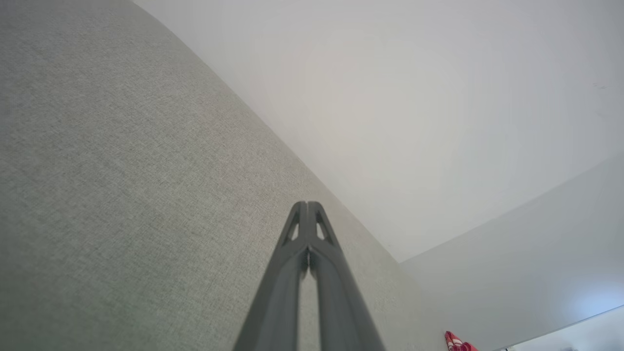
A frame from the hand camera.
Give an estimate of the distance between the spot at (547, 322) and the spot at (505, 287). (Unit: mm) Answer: approximately 398 millimeters
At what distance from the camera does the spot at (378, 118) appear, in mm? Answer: approximately 627 millimeters
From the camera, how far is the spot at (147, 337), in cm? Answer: approximately 14 centimeters
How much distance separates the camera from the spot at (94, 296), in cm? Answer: approximately 13 centimeters
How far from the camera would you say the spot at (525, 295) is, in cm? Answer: approximately 96 centimeters
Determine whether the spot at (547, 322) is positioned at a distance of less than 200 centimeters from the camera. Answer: yes
